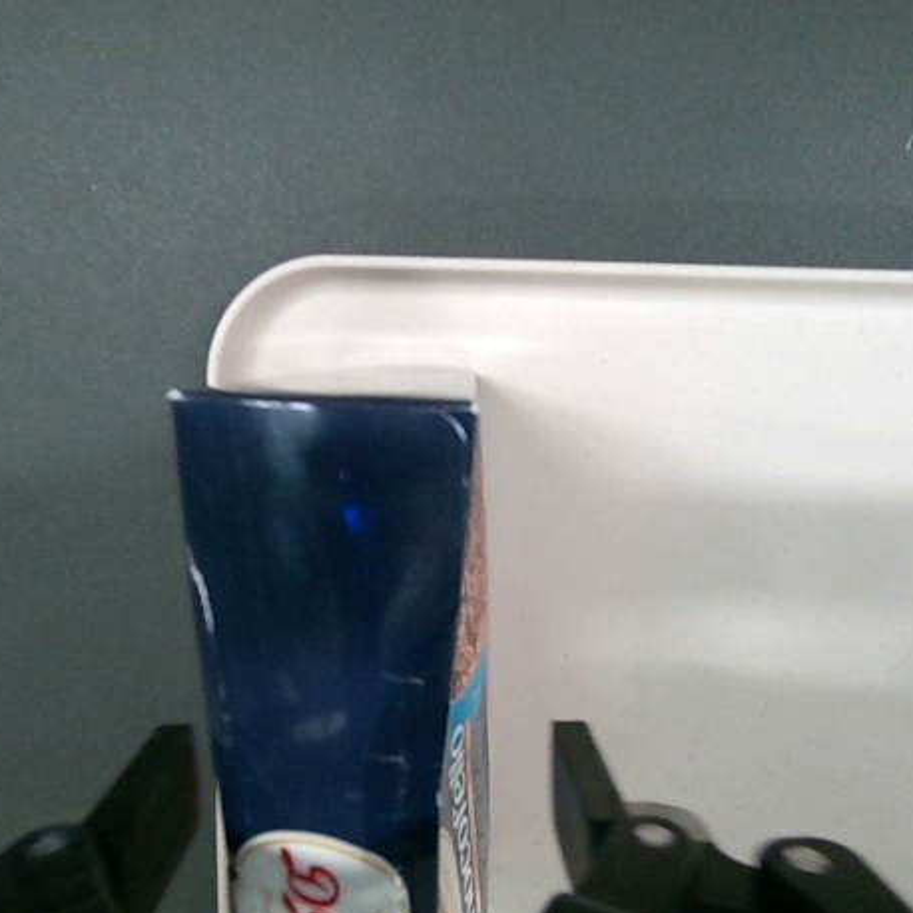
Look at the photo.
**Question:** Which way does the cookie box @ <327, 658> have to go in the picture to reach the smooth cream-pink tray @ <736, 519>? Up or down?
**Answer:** Up.

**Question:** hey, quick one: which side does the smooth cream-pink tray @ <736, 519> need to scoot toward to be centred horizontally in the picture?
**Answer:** Left.

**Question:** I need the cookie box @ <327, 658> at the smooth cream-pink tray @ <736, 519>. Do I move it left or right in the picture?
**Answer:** Right.

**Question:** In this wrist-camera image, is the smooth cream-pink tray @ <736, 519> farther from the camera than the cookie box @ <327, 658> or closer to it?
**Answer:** Farther.

